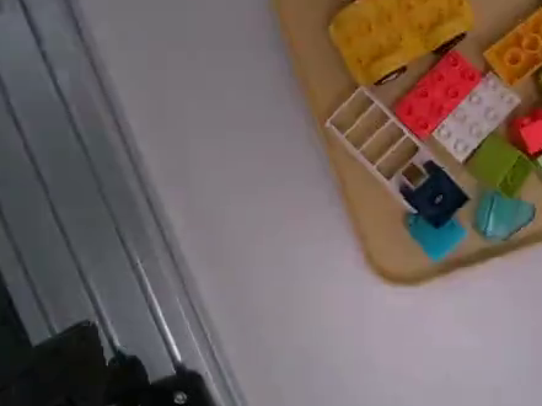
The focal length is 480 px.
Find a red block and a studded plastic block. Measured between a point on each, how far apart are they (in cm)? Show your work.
Red block: pixel (445, 85), depth ≈ 35.2 cm
Studded plastic block: pixel (538, 38), depth ≈ 33.4 cm
Gap in the image plane ≈ 6.8 cm
Depth gap = 35.2 - 33.4 = 1.8 cm
Total distance = √(gap in the image plane² + depth gap²) = √(6.8² + 1.8²) = 7.0 cm
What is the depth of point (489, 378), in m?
0.385
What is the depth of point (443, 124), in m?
0.356
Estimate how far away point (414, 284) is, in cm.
37.7
